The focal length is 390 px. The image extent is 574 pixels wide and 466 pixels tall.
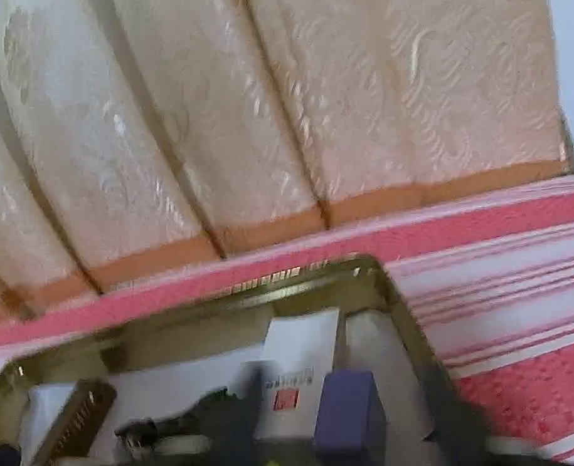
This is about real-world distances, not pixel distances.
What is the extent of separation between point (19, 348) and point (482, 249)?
485 mm

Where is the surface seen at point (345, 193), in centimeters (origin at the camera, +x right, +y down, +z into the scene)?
(5.1, -3.5, 33.6)

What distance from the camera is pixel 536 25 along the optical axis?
0.24 metres

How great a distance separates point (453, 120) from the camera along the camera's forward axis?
0.996ft

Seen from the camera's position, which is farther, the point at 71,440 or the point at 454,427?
the point at 71,440

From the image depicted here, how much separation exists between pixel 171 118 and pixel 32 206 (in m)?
0.18

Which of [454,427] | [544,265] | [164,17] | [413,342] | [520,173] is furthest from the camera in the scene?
[520,173]

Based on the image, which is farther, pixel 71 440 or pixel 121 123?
pixel 121 123

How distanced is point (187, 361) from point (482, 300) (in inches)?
7.77

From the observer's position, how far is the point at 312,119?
299 millimetres

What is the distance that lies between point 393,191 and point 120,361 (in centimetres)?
26.5

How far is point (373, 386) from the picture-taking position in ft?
0.46

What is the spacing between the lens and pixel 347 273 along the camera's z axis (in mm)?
216

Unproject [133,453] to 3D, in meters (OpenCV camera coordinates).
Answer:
(-0.063, 0.082, 0.122)

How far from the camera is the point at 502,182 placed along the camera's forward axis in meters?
0.33

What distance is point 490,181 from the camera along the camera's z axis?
333 millimetres

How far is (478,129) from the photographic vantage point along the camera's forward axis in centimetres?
30.7

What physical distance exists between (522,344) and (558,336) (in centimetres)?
2.4

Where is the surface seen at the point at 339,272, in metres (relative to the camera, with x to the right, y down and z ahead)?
(0.030, 0.023, 0.218)

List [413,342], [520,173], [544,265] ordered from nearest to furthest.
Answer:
[413,342], [544,265], [520,173]

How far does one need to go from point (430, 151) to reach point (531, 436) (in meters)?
0.25

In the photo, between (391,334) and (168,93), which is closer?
(391,334)

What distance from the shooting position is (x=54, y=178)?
1.090ft
